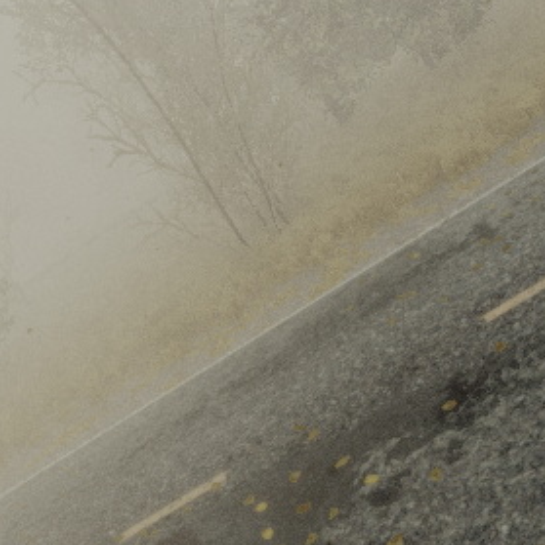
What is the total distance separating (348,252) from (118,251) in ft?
67.5

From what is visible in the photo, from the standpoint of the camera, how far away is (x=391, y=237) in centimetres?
1165

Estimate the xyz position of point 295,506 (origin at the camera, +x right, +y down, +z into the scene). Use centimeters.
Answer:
(23, 221, 646)

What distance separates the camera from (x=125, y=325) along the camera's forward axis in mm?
16987

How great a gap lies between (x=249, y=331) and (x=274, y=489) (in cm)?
526

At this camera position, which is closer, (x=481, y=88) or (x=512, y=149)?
(x=512, y=149)

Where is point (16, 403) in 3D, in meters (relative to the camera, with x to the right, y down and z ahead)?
(-6.86, 3.36, 17.51)

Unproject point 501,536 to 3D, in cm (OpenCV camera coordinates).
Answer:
(166, 187, 485)

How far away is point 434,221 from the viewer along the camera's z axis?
10985mm

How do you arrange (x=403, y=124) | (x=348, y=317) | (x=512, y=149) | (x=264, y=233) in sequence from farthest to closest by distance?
(x=403, y=124), (x=264, y=233), (x=512, y=149), (x=348, y=317)

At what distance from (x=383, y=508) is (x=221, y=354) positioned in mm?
6346

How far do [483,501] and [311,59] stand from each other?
56.7 ft

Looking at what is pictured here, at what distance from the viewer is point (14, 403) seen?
17979mm

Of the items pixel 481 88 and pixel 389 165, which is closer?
pixel 389 165

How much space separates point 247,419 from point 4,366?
15661mm

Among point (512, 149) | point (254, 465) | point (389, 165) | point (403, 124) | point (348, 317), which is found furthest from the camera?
point (403, 124)

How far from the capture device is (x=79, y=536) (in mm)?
8643

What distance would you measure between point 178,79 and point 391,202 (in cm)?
579

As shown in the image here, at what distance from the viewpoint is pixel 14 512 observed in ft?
35.4

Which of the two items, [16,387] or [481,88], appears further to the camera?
[16,387]

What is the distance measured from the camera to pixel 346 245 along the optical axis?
1276 cm

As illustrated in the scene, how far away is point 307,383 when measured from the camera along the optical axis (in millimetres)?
8327

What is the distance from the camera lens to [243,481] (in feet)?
24.2
